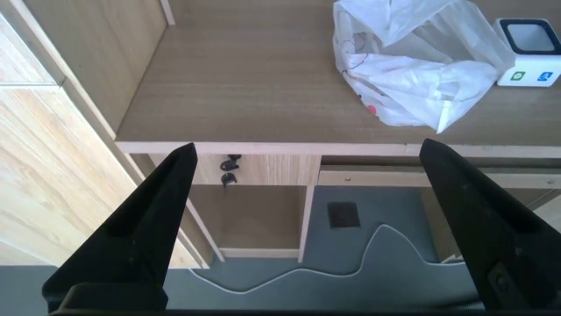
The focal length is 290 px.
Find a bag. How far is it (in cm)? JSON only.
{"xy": [400, 75], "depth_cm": 38.9}
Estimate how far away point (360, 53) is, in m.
0.416
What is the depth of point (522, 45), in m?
0.470
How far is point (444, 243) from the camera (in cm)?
98.3
